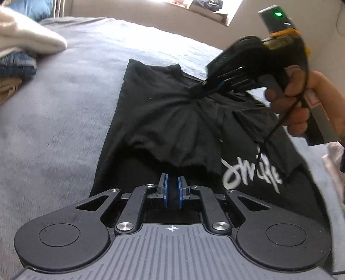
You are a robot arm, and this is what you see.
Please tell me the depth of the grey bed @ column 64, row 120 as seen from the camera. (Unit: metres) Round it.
Around 0.19 metres.

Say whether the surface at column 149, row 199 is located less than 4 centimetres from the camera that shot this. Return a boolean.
False

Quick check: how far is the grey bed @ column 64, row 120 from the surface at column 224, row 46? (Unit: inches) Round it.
Around 54 inches.

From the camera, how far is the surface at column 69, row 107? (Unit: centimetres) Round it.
Around 20 centimetres.

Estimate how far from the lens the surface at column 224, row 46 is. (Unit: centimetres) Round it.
Around 114 centimetres.

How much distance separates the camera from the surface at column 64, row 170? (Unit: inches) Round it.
Around 6 inches.

